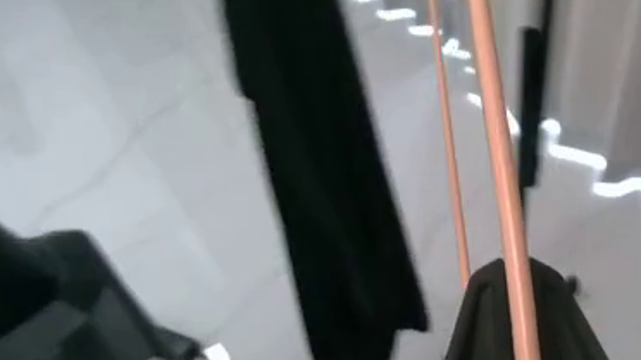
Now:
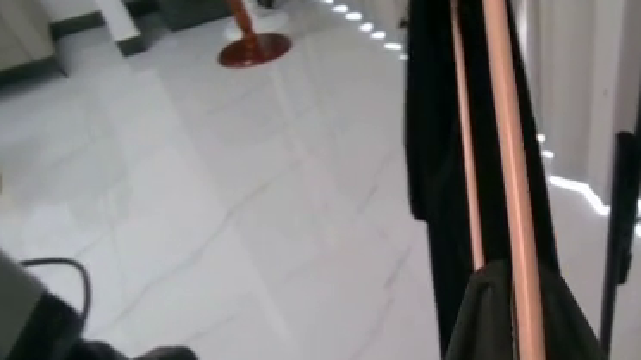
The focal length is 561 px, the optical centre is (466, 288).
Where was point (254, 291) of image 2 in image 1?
[168, 212]
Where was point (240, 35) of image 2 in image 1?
out of view
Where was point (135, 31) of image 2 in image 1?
out of view
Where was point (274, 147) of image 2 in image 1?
[183, 61]
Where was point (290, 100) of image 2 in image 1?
[197, 10]
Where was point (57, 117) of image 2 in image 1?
out of view
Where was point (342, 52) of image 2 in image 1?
out of view
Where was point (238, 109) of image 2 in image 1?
[139, 19]
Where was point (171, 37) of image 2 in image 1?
out of view
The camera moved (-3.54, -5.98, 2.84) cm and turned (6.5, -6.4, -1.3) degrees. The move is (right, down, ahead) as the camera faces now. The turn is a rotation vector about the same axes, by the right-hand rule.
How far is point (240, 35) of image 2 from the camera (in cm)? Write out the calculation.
In image 1: out of view, so can't triangulate
Depth by eye ~ 292.0 cm
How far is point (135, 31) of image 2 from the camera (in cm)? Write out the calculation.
In image 1: out of view, so can't triangulate
Depth by eye ~ 294.3 cm
